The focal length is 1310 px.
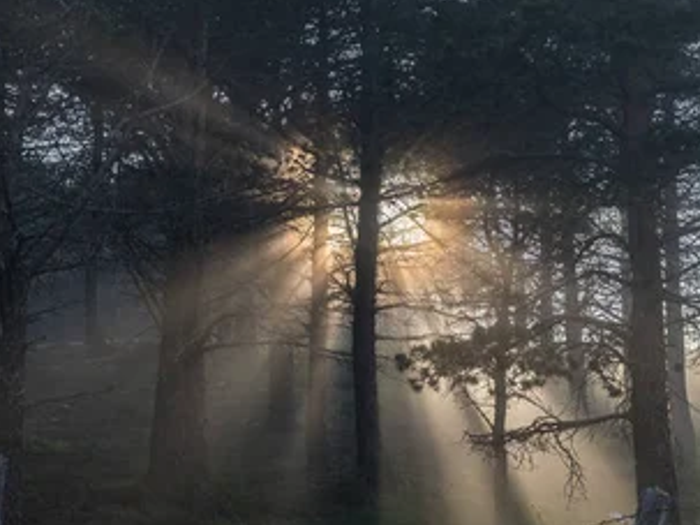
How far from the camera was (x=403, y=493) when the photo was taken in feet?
93.7

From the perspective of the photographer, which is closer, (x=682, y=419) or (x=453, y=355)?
(x=453, y=355)

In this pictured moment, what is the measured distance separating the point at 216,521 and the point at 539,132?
29.8 feet

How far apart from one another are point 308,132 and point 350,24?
102 inches

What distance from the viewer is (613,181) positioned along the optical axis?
17985mm

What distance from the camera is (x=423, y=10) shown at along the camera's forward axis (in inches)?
861

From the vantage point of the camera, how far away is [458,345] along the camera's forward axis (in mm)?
18224

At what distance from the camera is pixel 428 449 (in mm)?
33923

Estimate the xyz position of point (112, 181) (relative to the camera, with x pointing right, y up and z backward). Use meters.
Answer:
(-3.58, 1.22, -19.80)

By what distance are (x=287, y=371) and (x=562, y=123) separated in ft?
58.8

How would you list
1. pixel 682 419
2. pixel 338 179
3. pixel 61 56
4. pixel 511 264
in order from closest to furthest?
1. pixel 61 56
2. pixel 511 264
3. pixel 338 179
4. pixel 682 419

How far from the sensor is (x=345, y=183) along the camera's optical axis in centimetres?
2747

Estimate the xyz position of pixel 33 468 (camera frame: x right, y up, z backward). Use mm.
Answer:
(-6536, -4243, -27498)

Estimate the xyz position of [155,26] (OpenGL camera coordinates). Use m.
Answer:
(-3.19, 3.88, -21.50)

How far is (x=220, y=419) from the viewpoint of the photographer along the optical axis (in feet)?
119

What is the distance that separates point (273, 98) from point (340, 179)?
217 cm

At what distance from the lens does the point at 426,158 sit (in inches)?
1030

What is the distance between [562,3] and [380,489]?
13.5 metres

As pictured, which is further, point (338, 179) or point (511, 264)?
point (338, 179)

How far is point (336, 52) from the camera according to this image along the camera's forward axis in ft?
90.0

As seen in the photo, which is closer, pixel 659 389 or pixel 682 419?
pixel 659 389

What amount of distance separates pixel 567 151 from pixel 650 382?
4.03m

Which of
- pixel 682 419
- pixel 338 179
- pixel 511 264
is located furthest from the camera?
pixel 682 419
